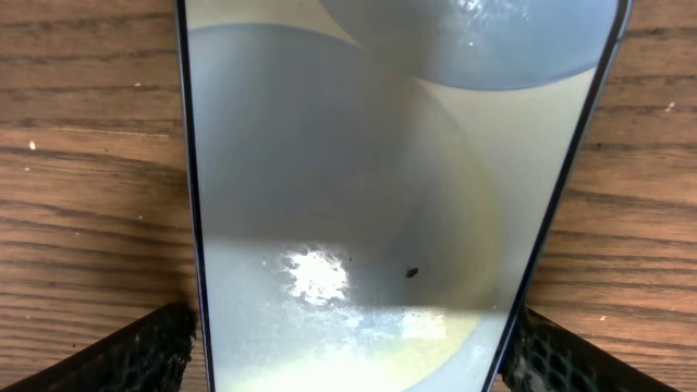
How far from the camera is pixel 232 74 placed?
6.8cm

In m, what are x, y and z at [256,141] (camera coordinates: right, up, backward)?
(-0.019, 0.012, -0.073)

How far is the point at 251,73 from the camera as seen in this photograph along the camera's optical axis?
2.67 inches

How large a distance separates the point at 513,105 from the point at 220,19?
0.189ft

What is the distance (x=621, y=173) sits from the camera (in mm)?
76

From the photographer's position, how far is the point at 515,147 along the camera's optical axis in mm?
74

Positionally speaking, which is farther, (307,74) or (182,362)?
(182,362)

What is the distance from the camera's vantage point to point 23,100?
72 millimetres

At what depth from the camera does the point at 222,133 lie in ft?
0.238

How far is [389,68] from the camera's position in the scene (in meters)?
0.067

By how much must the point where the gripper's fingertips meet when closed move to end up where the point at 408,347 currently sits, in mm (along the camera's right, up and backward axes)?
(17, -7, 0)

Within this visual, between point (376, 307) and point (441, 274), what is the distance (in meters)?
0.018

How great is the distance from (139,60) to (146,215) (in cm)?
3.4

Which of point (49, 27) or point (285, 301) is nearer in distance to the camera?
point (49, 27)

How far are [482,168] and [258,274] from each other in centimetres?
5.7

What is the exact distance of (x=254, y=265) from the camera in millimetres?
85

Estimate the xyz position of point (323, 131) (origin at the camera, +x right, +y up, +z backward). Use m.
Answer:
(-0.005, 0.013, -0.072)

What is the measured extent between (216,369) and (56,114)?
7.4cm

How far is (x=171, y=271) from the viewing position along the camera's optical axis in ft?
0.290

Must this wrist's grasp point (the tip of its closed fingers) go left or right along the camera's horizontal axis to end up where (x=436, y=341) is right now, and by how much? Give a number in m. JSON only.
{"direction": "right", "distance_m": 0.024}

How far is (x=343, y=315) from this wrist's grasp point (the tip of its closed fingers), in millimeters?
6

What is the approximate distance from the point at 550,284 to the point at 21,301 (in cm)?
13.8

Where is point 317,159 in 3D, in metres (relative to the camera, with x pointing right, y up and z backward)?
(-0.007, 0.008, -0.075)
